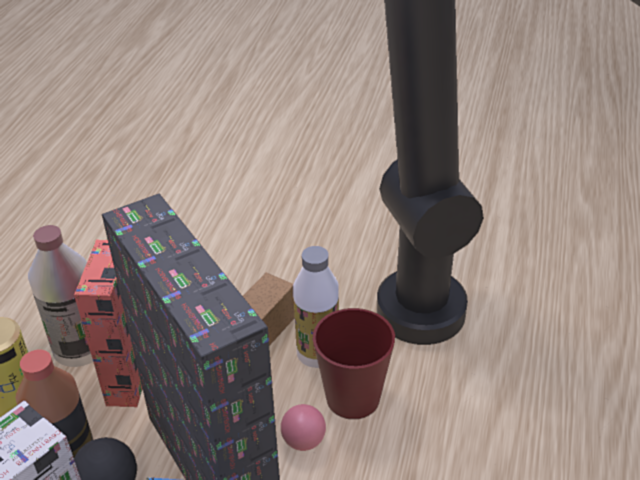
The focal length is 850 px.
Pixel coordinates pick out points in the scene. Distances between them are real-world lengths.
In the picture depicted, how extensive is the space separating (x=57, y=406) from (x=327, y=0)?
1.206 metres

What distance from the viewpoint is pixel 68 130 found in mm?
1435

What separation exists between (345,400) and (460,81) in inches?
31.23

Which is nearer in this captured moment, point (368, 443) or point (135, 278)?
point (135, 278)

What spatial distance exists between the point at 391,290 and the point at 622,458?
33.2cm

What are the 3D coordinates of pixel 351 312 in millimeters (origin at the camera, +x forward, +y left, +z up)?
(956, -36, -82)

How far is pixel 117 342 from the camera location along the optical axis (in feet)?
2.991

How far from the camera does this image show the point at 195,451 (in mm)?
799

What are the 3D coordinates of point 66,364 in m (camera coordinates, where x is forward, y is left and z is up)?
(1.031, 0.308, -0.151)

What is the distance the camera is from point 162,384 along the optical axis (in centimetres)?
82.1

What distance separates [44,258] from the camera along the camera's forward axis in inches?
37.14

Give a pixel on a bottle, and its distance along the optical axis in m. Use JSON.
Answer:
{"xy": [57, 296], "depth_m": 0.956}

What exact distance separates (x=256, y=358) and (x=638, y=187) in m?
0.830

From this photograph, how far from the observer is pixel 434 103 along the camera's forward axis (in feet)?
2.768

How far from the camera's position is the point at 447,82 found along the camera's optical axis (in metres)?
0.836

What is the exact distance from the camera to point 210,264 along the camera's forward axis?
28.36 inches

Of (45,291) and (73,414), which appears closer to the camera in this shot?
(73,414)

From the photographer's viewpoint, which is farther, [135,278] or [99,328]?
[99,328]
